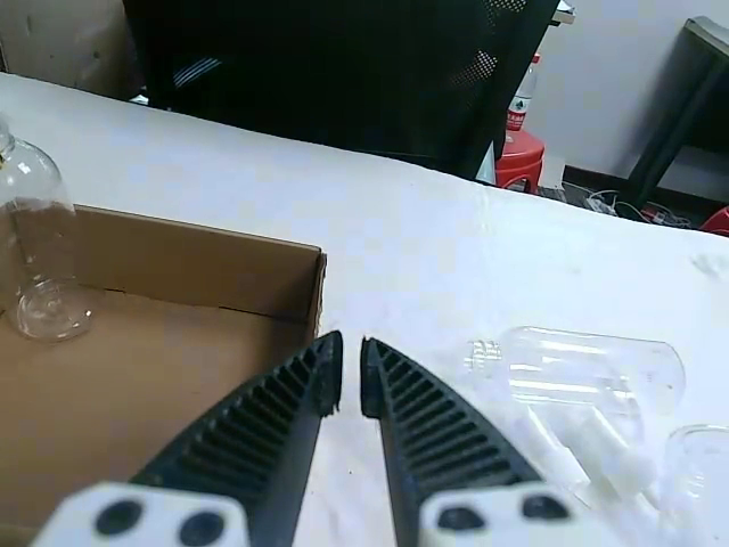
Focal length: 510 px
point column 583, row 131 depth estimate - 2118 mm
depth reading for point column 95, row 528 - 69 mm
range delta point column 643, row 101 minus point column 623, row 340 - 1685 mm
point column 341, row 157 distance to camera - 447 mm
depth at point column 382, row 381 - 117 mm
Euclidean point column 578, row 333–point column 623, row 340 - 32 mm
depth of point column 578, row 333 - 329 mm
